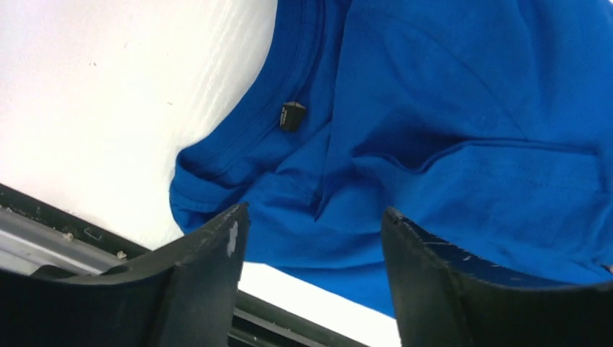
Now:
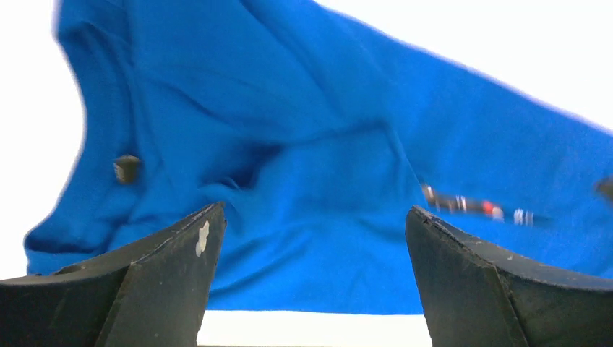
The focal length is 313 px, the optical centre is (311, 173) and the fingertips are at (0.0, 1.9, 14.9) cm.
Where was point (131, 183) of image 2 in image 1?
[292, 133]
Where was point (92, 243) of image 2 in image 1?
[233, 180]
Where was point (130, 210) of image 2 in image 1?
[281, 158]
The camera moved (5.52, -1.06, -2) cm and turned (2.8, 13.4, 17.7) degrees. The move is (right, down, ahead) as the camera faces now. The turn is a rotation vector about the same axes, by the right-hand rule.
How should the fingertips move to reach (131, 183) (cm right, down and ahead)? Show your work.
In image 1: (292, 133)
Lens distortion: small
Corrected for the turn = (292, 133) rotated by (-2.8, -13.4, -17.7) degrees = (208, 166)
Parallax in x = 208 - 131 = 77 px
Pixels from centre = 208 - 311 = -103 px
Depth = (focal length × move right - pixels from centre × move ahead) / parallax = (313 × 5.52 - (-103) × (-2)) / 77 = (1727.76 - 206) / 77 = 1521.76 / 77 = 19.8 cm
Right of the camera = (x - centre x) × depth / focal length = (131 - 311) × 19.8 / 313 = -11.4 cm
Down from the camera = (y - centre y) × depth / focal length = (183 - 173) × 19.8 / 313 = 0.6 cm
Offset = (right, down, depth) - fingertips = (-11.4, 0.6, 19.8) - (0.0, 1.9, 14.9) = (-11.4, -1.3, 4.9) cm
Between the fingers? no
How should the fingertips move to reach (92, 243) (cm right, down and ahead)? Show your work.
In image 1: (233, 180)
Lens distortion: small
Corrected for the turn = (233, 180) rotated by (-2.8, -13.4, -17.7) degrees = (159, 234)
Parallax in x = 159 - 92 = 67 px
Pixels from centre = 159 - 311 = -152 px
Depth = (focal length × move right - pixels from centre × move ahead) / parallax = (313 × 5.52 - (-152) × (-2)) / 67 = (1727.76 - 304) / 67 = 1423.76 / 67 = 21.3 cm
Right of the camera ≈ -15.1 cm
Down from the camera ≈ 4.9 cm
Offset = (right, down, depth) - fingertips = (-15.1, 4.9, 21.3) - (0.0, 1.9, 14.9) = (-15.1, 3.0, 6.4) cm
Between the fingers? no
